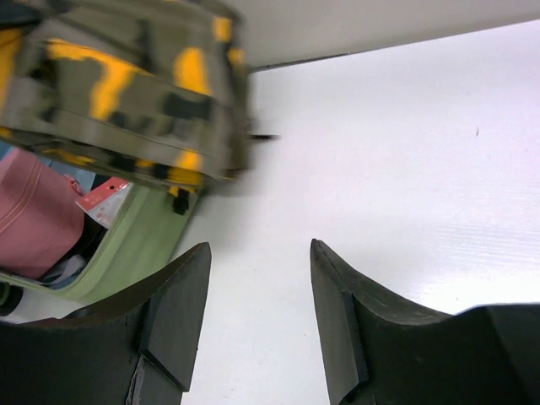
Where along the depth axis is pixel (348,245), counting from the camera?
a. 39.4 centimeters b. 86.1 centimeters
a.

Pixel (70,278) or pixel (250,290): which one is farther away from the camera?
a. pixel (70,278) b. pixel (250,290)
a.

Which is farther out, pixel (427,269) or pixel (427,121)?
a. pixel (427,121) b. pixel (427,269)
a.

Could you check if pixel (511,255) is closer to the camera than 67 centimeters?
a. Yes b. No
a.

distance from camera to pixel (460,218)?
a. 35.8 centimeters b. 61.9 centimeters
a.

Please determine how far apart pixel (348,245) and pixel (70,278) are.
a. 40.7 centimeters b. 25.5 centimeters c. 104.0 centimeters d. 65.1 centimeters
a.

